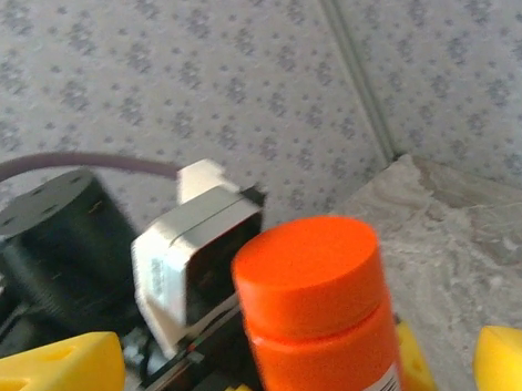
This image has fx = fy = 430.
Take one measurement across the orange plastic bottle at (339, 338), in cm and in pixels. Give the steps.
Actual size ~ 4.6 cm
Endpoints: (256, 357), (393, 327)
Apparent size = sqrt((393 - 256)**2 + (357 - 327)**2) = 140 px
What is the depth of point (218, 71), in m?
0.768
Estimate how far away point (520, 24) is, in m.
0.532
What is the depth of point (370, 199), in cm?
84.3
